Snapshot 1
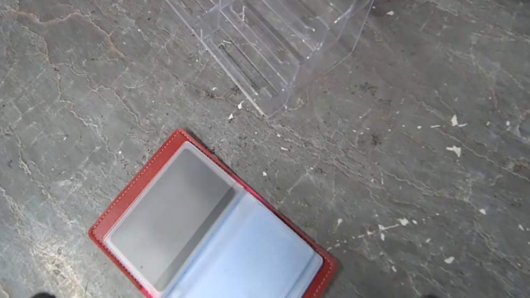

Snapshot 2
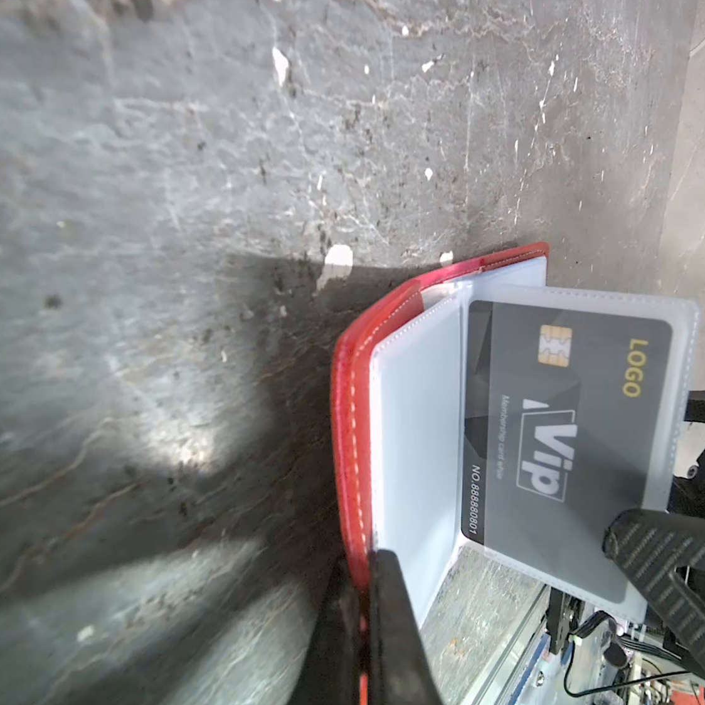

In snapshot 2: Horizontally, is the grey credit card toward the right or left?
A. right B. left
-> A
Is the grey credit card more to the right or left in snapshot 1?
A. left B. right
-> A
